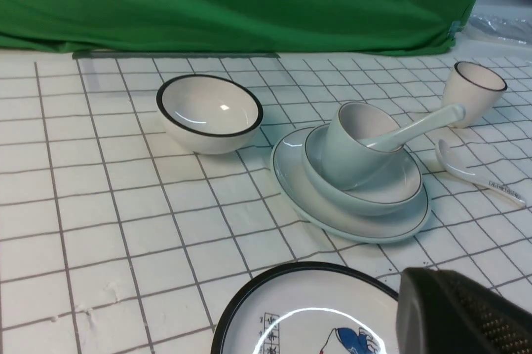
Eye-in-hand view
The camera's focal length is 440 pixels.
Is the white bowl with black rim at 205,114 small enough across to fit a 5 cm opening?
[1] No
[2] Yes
1
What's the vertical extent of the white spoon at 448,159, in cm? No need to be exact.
2 cm
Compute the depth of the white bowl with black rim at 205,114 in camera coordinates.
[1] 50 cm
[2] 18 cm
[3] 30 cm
1
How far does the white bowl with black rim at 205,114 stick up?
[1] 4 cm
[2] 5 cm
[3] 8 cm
2
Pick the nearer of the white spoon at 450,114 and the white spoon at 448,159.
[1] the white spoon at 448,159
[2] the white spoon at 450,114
2
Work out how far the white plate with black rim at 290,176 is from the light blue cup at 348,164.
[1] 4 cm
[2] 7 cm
2
